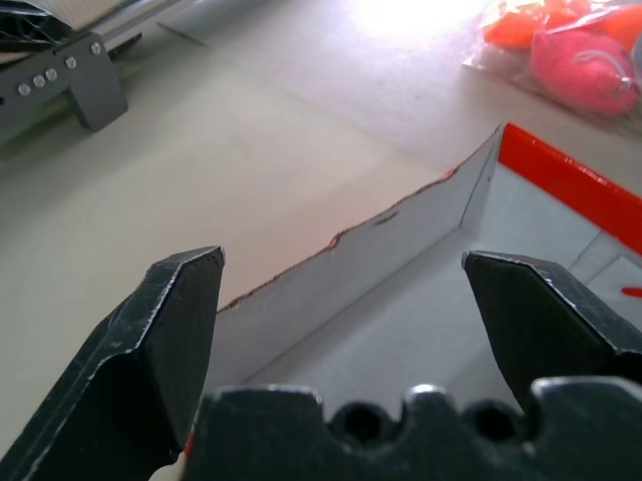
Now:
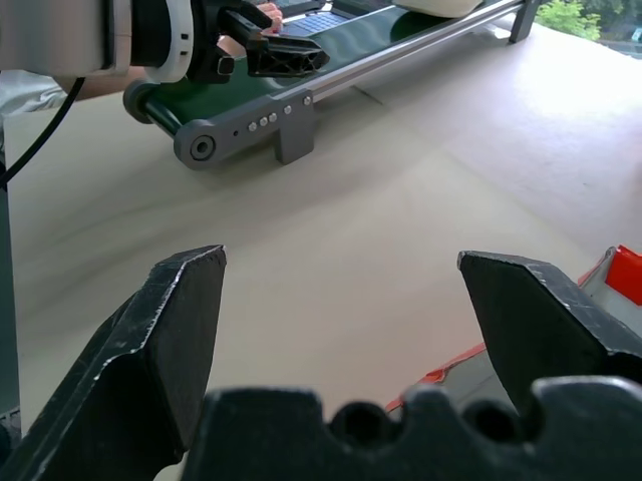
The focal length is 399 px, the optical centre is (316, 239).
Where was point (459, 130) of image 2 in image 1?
[291, 62]
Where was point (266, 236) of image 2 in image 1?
[79, 220]
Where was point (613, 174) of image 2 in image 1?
[440, 84]
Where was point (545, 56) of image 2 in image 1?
out of view
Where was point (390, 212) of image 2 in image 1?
[224, 163]
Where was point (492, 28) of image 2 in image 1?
out of view
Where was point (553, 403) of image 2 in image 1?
on the gripper
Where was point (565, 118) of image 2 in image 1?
[392, 35]
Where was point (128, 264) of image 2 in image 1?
out of view
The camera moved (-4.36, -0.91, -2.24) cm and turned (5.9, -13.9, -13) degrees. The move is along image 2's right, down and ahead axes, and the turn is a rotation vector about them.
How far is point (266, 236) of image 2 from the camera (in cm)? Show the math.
Match in image 1: (79, 220)
Lens distortion: small
Corrected for the turn = (79, 220) rotated by (-5.9, 13.9, 13) degrees = (200, 224)
Shift in x = 200 − 266 = -66 px
Pixels from centre = 200 − 316 = -116 px
Depth = (focal length × move right − pixels from centre × move ahead) ÷ shift = (399 × (-4.36) − (-116) × (-2.24)) ÷ (-66) = (-1739.64 − 259.84) ÷ (-66) = -1999.48 ÷ (-66) = 30.3 cm
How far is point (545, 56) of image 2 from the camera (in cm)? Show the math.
Match in image 1: out of view, so can't triangulate
Depth by eye ≈ 51.3 cm
